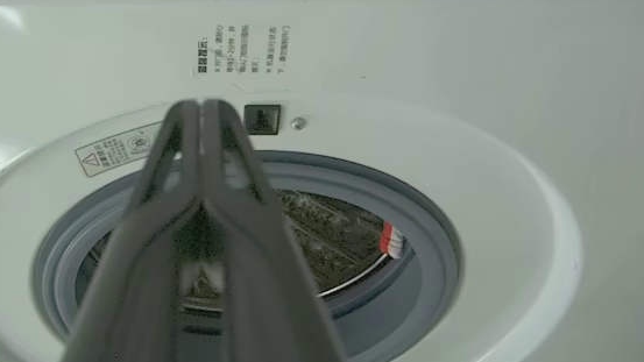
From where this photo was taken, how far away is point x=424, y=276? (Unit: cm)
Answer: 50.6
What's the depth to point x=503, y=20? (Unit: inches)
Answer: 12.3
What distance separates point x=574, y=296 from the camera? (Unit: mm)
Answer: 523
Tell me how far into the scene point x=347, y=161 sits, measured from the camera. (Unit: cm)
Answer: 39.7
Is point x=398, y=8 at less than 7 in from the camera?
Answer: No.
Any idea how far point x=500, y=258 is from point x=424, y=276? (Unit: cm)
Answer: 5.9
